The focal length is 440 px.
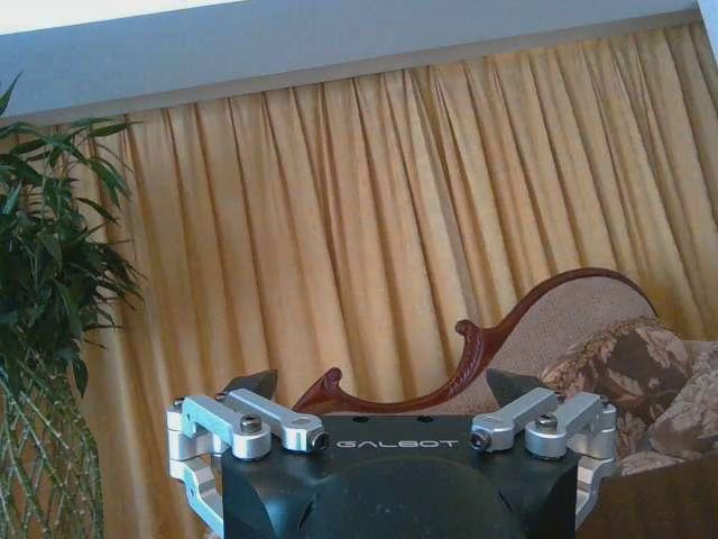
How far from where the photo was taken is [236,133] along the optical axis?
235.4cm

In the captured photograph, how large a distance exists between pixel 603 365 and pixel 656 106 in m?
1.897

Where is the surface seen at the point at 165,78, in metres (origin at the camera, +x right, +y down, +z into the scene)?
(-0.880, -0.887, 1.982)

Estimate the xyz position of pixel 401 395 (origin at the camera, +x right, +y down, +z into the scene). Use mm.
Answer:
(205, 615, 2250)

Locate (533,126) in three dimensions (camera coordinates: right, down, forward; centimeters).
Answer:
(97.8, -84.1, 249.6)

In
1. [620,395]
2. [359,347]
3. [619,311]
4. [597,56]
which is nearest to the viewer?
[620,395]

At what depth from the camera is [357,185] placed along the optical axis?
2.376m

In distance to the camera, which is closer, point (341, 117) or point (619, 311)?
point (619, 311)

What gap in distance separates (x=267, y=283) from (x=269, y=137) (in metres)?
0.783

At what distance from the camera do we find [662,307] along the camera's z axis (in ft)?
7.962

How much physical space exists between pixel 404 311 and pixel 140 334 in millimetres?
1342

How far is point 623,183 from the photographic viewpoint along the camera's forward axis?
2.506 m

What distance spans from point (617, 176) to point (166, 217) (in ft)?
8.161

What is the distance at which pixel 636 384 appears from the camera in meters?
1.485

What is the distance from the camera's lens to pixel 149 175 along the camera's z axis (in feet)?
7.524

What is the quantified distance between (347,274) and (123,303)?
113.6 cm

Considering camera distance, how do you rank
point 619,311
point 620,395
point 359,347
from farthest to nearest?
point 359,347, point 619,311, point 620,395

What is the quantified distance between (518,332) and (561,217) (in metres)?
0.985

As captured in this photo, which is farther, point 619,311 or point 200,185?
point 200,185

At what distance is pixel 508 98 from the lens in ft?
8.225

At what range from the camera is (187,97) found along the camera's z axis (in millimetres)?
2280

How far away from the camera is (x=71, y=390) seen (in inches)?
64.47

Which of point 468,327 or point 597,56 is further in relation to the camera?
point 597,56
